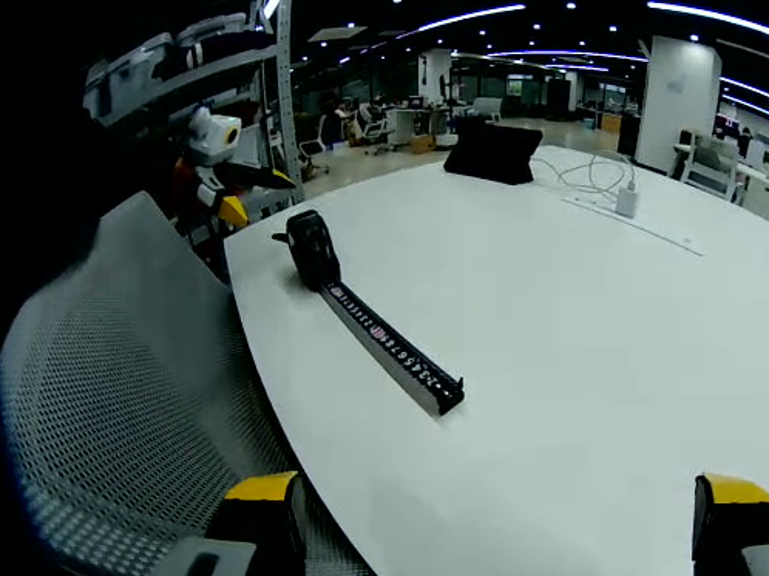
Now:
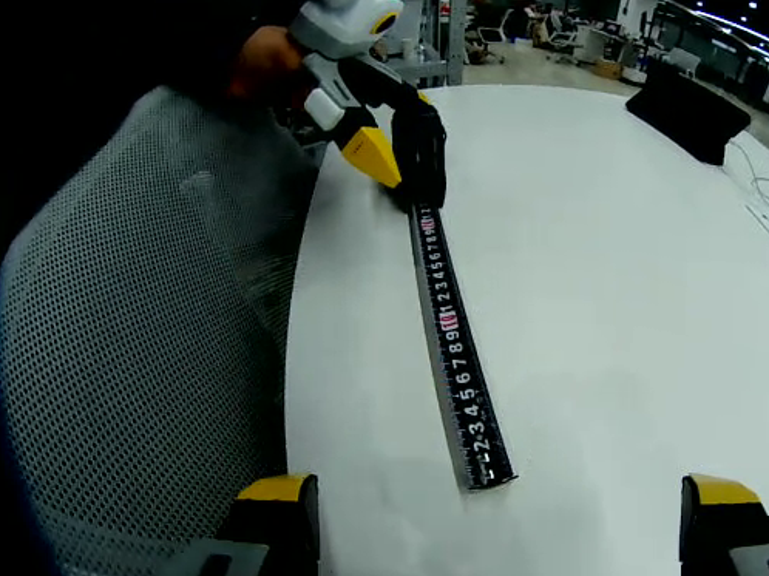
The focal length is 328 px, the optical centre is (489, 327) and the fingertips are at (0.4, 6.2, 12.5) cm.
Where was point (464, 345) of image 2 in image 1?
[394, 339]
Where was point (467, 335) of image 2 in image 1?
[394, 334]
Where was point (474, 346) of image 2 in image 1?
[403, 337]
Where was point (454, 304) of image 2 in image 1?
[378, 323]
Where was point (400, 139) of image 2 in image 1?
[295, 238]
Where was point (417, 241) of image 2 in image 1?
[334, 301]
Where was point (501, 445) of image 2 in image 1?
[444, 374]
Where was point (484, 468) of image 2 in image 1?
[441, 393]
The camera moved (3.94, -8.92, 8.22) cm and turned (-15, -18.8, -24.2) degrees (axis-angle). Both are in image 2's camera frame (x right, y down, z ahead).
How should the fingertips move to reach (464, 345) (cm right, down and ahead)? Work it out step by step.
Match in image 1: (394, 339)
Lens distortion: small
Without the rotation = (394, 339) rotated by (15, 18.8, 24.2) degrees = (522, 237)
Parallax in y = 237 - 345 = -108 px
Pixels from centre = 237 - 327 = -90 px
Depth = (focal length × move down - pixels from centre × move ahead) / parallax = (328 × (-8.92) - (-90) × 8.22) / (-108) = (-2925.76 - (-739.8)) / (-108) = -2185.96 / (-108) = 20.2 cm
Right of the camera = (x - centre x) × depth / focal length = (464 - 489) × 20.2 / 328 = -1.5 cm
Down from the camera = (y - centre y) × depth / focal length = (345 - 327) × 20.2 / 328 = 1.1 cm
Offset = (right, down, depth) - fingertips = (-1.5, 1.1, 20.2) - (0.4, 6.2, 12.5) = (-1.9, -5.1, 7.7) cm
Would closing now pinch that exact spot? no
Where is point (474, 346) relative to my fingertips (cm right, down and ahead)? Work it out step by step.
Match in image 1: (403, 337)
Lens distortion: small
Without the rotation = (403, 337) rotated by (15, 18.8, 24.2) degrees = (531, 238)
Parallax in y = 238 - 346 = -108 px
Pixels from centre = 238 - 327 = -89 px
Depth = (focal length × move down - pixels from centre × move ahead) / parallax = (328 × (-8.92) - (-89) × 8.22) / (-108) = (-2925.76 - (-731.58)) / (-108) = -2194.18 / (-108) = 20.3 cm
Right of the camera = (x - centre x) × depth / focal length = (474 - 489) × 20.3 / 328 = -0.9 cm
Down from the camera = (y - centre y) × depth / focal length = (346 - 327) × 20.3 / 328 = 1.2 cm
Offset = (right, down, depth) - fingertips = (-0.9, 1.2, 20.3) - (0.4, 6.2, 12.5) = (-1.3, -5.0, 7.8) cm
Would closing now pinch that exact spot? no
